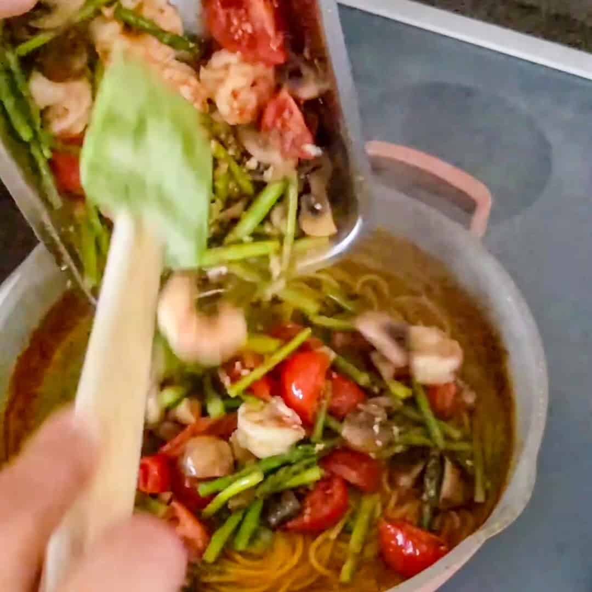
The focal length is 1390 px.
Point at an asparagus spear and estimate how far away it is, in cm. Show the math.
Location: (259, 466)
Edge pixels: (199, 491), (314, 448)
Size in the image = sqrt((314 - 199)^2 + (491 - 448)^2) = 123 px
Physical size: about 6.2 cm
Depth = focal length * physical size / size in the image = 1390 * 6.2 / 123 = 70.1 cm
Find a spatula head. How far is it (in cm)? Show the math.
Location: (149, 158)
Edge pixels: (112, 64), (192, 267)
Size in the image = sqrt((192 - 112)^2 + (267 - 64)^2) = 218 px
Physical size: about 9.2 cm
Depth = focal length * physical size / size in the image = 1390 * 9.2 / 218 = 58.7 cm
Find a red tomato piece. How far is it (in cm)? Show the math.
Location: (199, 430)
Edge pixels: (158, 451), (236, 417)
Size in the image = sqrt((236 - 158)^2 + (451 - 417)^2) = 85 px
Physical size: about 4.4 cm
Depth = focal length * physical size / size in the image = 1390 * 4.4 / 85 = 72.0 cm
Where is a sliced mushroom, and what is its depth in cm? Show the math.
Location: (317, 204)
Edge pixels: (316, 235), (319, 158)
Size in the image = sqrt((319 - 316)^2 + (235 - 158)^2) = 77 px
Physical size: about 4.0 cm
Depth = focal length * physical size / size in the image = 1390 * 4.0 / 77 = 72.2 cm
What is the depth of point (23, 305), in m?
0.720
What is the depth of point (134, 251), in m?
0.575
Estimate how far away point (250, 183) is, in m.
0.707
